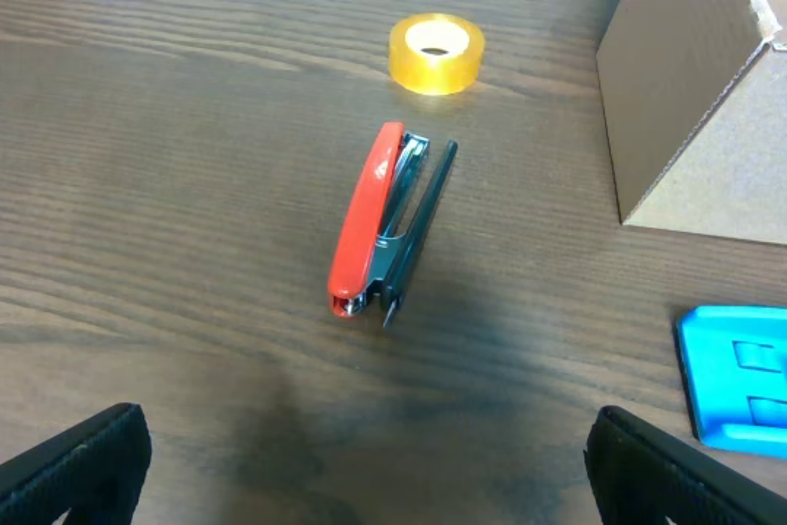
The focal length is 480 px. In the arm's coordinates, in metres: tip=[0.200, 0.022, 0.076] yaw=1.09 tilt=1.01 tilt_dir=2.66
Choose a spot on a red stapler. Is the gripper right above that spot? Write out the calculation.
Red stapler: at (376, 253)
Spot straight below the gripper: (360, 485)
Offset right in the picture ≈ 0.004 m
Offset up in the picture ≈ 0.087 m
Picture right, in the arm's axes = (cos(yaw), sin(yaw)) = (cos(1.09), sin(1.09)) = (0.462, 0.887)
Picture up, in the arm's axes = (-sin(yaw), cos(yaw)) = (-0.887, 0.462)
Move = offset right × picture right + offset up × picture up = 0.004 × (0.462, 0.887) + 0.087 × (-0.887, 0.462) = (-0.075, 0.044) m
Goal = tip + move = (0.200, 0.022) + (-0.075, 0.044) = (0.125, 0.066) m
Distance to move = √((-0.075)² + 0.044²) = 0.087 m
Lined up (within 0.02 m)? 0.087 ≥ 0.02, so no
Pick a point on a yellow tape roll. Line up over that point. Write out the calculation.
Yellow tape roll: at (437, 41)
Spot straight below the gripper: (360, 485)
Offset right in the picture ≈ 0.042 m
Offset up in the picture ≈ 0.240 m
Picture right, in the arm's axes = (cos(yaw), sin(yaw)) = (cos(1.09), sin(1.09)) = (0.462, 0.887)
Picture up, in the arm's axes = (-sin(yaw), cos(yaw)) = (-0.887, 0.462)
Move = offset right × picture right + offset up × picture up = 0.042 × (0.462, 0.887) + 0.240 × (-0.887, 0.462) = (-0.193, 0.148) m
Goal = tip + move = (0.200, 0.022) + (-0.193, 0.148) = (0.007, 0.170) m
Distance to move = √((-0.193)² + 0.148²) = 0.243 m
Lined up before the move (within 0.02 m)? 0.243 ≥ 0.02, so no
